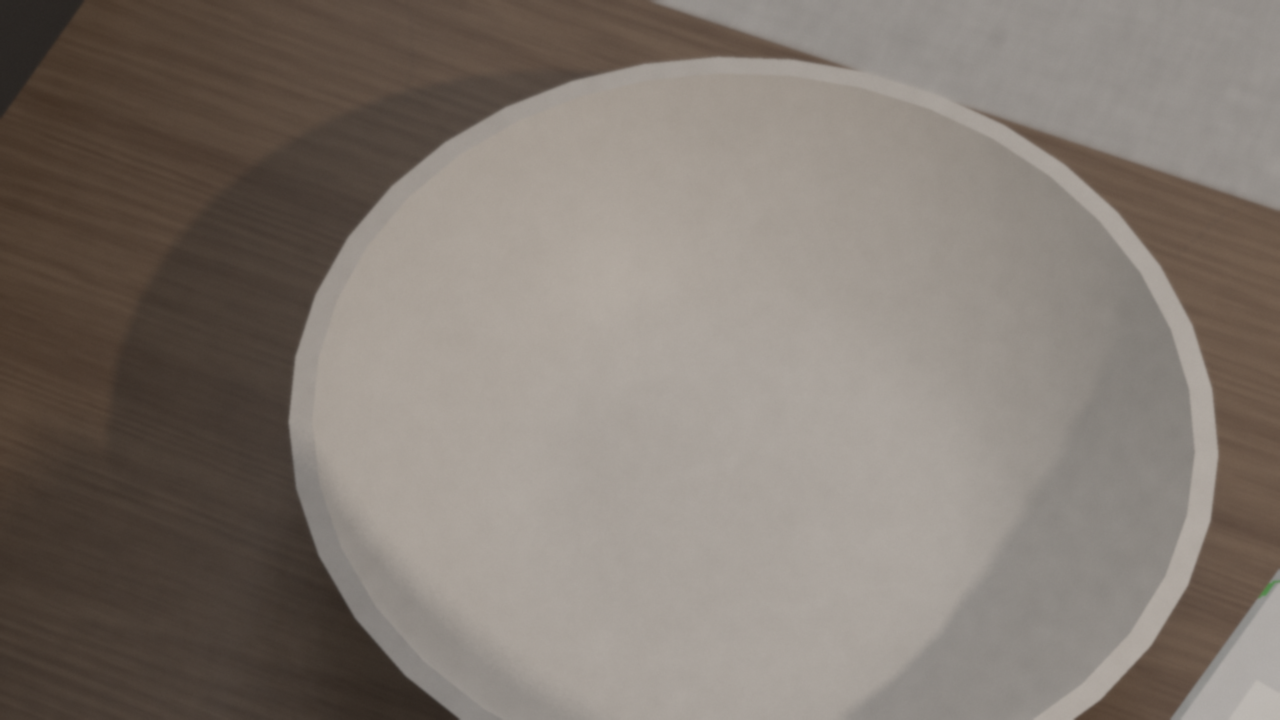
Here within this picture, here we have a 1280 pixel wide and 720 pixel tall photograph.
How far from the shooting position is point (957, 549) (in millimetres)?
469

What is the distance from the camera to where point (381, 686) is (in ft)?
1.502

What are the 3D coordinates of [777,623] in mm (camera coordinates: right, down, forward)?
(18, 35, 461)

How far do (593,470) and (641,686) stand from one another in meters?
0.035

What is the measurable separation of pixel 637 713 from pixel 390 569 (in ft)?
0.123

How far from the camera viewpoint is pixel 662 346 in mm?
487

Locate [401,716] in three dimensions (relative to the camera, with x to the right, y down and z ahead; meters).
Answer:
(-0.032, 0.047, 0.455)

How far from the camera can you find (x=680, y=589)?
0.463 metres

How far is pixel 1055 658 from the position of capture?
1.455 feet

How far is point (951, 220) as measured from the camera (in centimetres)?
48.3

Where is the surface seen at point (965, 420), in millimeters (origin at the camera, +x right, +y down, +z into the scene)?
(45, 8, 479)

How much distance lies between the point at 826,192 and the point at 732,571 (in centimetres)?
5.9

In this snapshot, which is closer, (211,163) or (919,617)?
(919,617)

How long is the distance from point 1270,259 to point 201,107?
161mm

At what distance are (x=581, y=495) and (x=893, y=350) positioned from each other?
50 millimetres

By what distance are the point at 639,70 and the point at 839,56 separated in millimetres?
1282

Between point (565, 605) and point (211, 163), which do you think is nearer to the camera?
point (565, 605)

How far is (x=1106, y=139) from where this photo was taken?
172.6cm

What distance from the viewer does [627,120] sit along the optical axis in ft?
1.582

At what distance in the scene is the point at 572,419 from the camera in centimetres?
48.0

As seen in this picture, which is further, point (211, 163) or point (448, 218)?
point (211, 163)
